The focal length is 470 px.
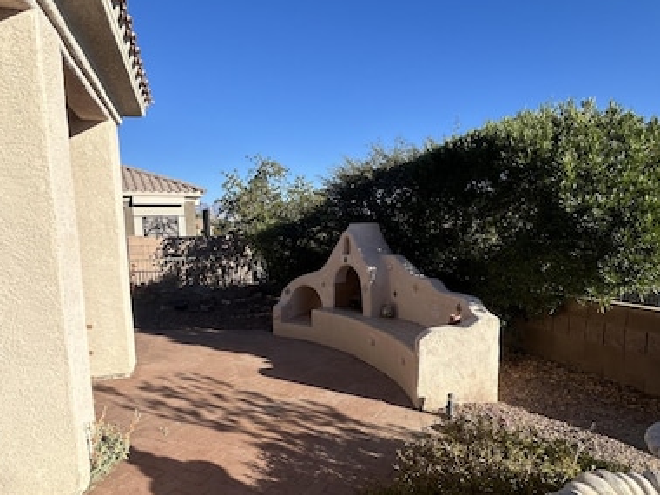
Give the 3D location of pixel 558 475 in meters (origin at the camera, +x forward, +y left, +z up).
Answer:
(3.64, -1.82, -1.83)

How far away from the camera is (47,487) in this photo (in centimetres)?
410

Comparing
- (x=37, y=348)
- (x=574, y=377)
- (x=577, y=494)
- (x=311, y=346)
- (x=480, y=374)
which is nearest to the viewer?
(x=577, y=494)

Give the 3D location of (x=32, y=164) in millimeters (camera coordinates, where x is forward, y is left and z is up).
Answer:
(3880, 2431, 657)

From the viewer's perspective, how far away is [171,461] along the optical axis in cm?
503

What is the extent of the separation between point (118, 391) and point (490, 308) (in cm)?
761

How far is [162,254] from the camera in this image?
1819 centimetres

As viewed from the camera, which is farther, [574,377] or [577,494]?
[574,377]

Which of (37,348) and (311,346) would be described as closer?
(37,348)

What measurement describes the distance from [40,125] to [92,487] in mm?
3380

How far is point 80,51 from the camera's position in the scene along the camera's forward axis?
5395 millimetres

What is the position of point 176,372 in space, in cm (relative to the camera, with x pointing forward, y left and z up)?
(851, 285, -235)

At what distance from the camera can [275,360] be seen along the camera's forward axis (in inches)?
375

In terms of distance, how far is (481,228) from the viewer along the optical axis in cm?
1039

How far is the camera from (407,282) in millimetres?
9972

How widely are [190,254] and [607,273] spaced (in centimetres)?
1414

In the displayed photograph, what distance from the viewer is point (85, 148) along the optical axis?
25.0 ft

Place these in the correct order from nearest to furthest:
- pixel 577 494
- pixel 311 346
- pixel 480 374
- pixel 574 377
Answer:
pixel 577 494, pixel 480 374, pixel 574 377, pixel 311 346

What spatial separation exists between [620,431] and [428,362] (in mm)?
3023

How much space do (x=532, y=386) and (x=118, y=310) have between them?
7656 millimetres

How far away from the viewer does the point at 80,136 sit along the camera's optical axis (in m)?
7.60

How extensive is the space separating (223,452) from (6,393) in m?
2.35

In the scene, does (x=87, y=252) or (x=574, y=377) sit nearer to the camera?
(x=87, y=252)
